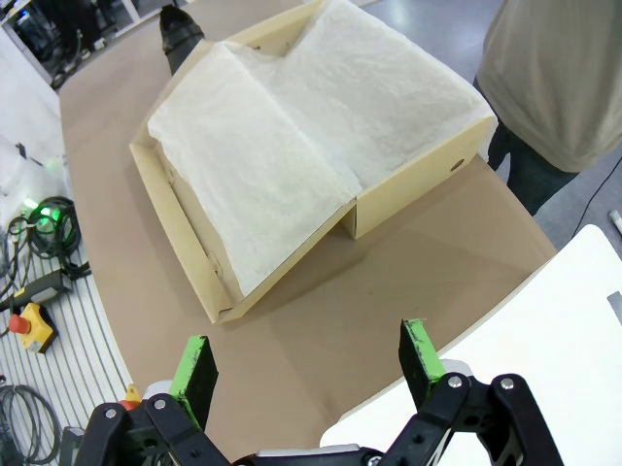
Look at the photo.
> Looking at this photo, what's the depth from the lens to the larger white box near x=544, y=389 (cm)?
24.1
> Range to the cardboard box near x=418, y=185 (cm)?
42.7
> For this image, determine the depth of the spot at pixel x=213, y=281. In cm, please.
44.6
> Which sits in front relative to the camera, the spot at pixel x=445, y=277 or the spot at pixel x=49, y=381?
spot at pixel x=445, y=277
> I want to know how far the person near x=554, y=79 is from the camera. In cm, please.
43.3
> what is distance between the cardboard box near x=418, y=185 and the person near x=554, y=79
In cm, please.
32.5
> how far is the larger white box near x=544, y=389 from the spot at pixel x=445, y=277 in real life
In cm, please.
20.2
